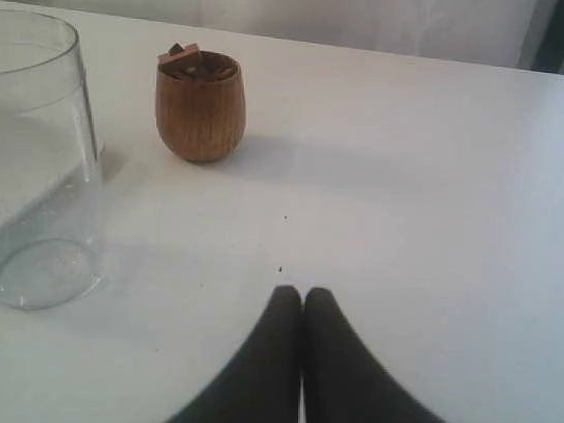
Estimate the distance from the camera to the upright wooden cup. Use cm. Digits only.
40.5
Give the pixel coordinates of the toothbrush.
No toothbrush visible.
